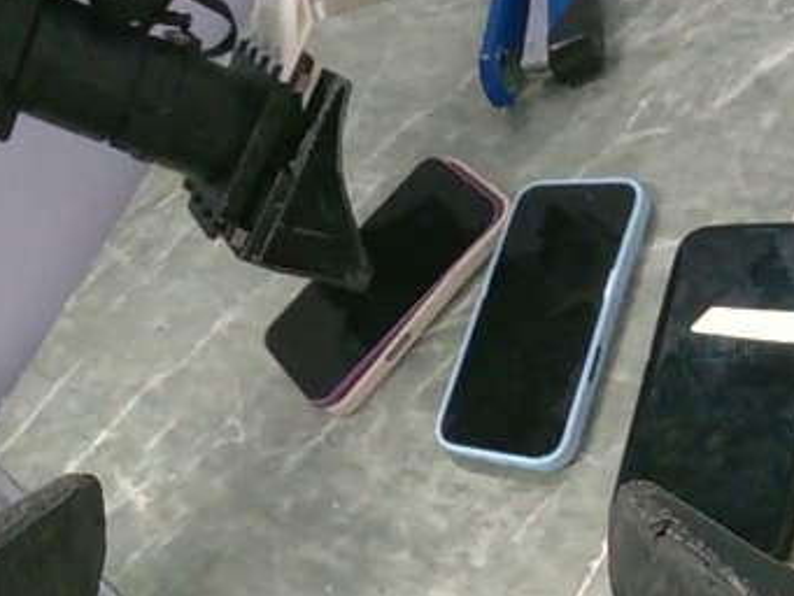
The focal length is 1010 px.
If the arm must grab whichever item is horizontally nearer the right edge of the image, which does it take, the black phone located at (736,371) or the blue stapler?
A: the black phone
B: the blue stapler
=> A
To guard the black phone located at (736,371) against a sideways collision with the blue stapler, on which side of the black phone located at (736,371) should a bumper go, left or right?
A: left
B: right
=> A
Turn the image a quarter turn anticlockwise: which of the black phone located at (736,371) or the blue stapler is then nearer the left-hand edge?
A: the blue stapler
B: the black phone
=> A
